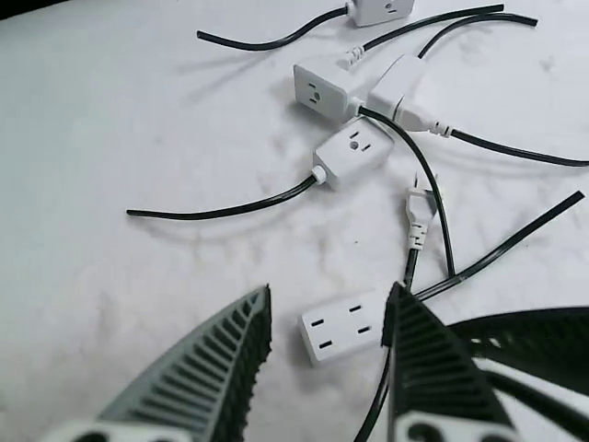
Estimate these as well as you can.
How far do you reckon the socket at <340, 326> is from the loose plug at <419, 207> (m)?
Roughly 0.085 m in a straight line.
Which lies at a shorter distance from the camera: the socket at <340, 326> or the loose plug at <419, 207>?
Going with the socket.
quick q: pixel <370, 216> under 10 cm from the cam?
No
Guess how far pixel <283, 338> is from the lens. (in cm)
I'd say 22.2 cm.
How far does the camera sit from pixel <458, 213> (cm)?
About 24.5 cm.
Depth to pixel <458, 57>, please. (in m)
Its depth is about 0.282 m.
